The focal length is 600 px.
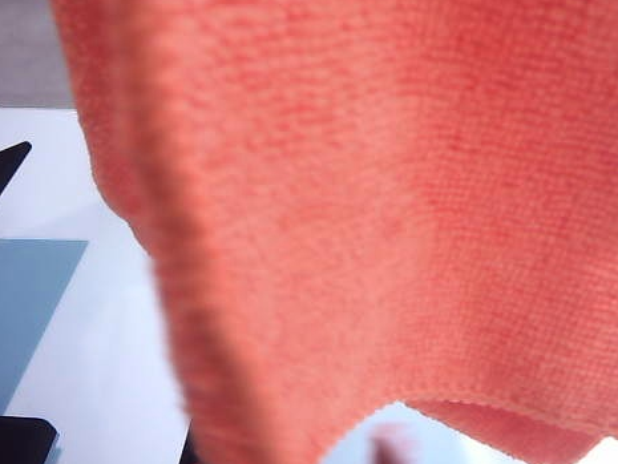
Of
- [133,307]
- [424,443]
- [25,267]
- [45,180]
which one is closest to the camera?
[424,443]

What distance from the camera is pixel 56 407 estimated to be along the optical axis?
0.38m

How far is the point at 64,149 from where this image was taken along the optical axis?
55.2cm

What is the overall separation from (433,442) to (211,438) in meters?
0.26

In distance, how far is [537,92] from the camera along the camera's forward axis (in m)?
0.09

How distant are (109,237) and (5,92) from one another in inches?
58.44

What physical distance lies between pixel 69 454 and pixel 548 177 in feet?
1.12

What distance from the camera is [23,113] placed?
23.58 inches

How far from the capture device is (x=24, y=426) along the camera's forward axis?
35.5 cm

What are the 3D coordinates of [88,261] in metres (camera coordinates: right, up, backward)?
(-0.159, -0.021, -0.456)

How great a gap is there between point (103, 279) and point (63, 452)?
12.3 cm

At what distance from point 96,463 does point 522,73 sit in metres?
0.34

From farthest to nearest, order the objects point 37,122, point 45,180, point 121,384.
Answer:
point 37,122 > point 45,180 > point 121,384

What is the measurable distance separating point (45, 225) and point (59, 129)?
0.12m

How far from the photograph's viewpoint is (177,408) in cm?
36.5

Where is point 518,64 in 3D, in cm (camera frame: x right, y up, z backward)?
(3.2, 2.6, -9.0)

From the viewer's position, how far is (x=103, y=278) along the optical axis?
0.44 meters

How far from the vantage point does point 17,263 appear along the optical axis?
466mm

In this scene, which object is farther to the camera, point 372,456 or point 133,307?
point 133,307

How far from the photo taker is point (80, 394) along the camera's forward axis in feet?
1.26

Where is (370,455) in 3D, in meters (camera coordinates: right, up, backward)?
(0.033, -0.120, -0.328)

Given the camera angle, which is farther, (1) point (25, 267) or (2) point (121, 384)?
(1) point (25, 267)

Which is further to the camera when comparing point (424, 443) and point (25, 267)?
point (25, 267)
